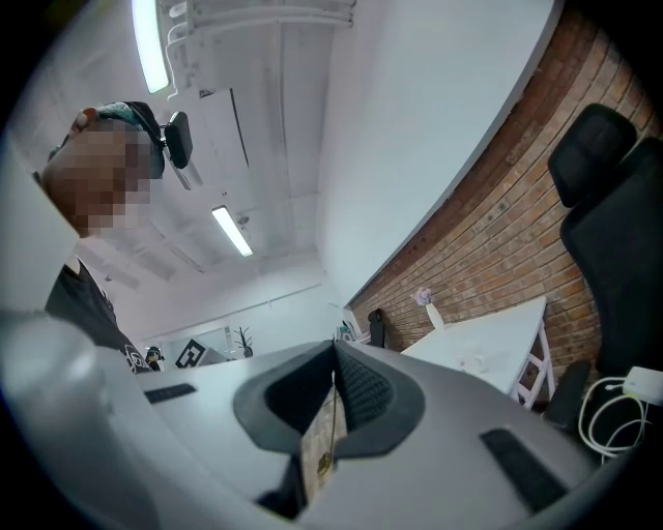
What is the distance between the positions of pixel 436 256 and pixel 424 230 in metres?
0.205

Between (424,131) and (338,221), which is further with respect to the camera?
(338,221)

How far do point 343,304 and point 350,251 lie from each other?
154.9 centimetres

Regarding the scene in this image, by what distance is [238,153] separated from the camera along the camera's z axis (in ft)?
4.237

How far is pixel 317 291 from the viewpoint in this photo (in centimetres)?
358.9

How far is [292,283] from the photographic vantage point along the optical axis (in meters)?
3.619

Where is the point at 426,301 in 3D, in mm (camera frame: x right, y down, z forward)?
(664, 258, 997)

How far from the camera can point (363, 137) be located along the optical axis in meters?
1.060

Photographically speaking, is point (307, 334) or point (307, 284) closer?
point (307, 334)

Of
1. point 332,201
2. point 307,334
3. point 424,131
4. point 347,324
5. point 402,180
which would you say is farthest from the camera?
point 307,334

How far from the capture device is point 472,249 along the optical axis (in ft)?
2.324

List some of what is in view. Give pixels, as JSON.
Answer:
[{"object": "handle", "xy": [334, 414]}]

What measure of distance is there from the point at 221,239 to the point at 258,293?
145.5cm

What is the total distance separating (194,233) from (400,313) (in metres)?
3.686

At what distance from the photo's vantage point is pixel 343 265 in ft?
8.170

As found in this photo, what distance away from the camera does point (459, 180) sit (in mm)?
606

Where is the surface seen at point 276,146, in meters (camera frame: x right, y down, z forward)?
(-0.750, -1.585, 1.717)

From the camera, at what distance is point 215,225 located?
248.0cm
